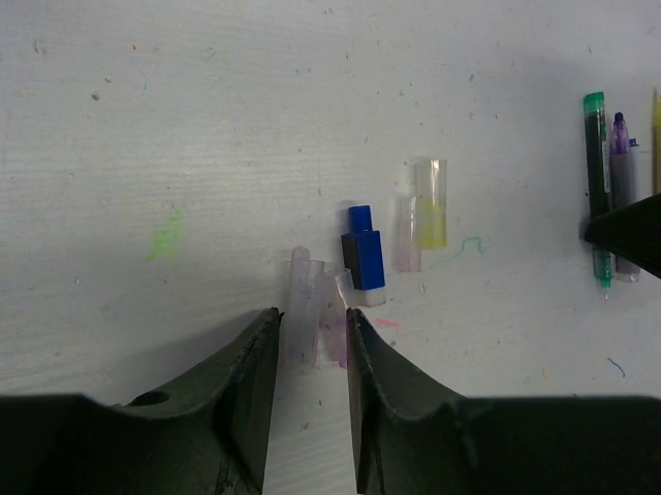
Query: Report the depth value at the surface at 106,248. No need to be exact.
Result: ~0.13 metres.
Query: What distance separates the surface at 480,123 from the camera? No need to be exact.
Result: ~0.20 metres.
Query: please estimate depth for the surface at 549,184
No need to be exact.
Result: ~0.22 metres.
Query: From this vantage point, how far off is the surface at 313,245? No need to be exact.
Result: ~0.16 metres.
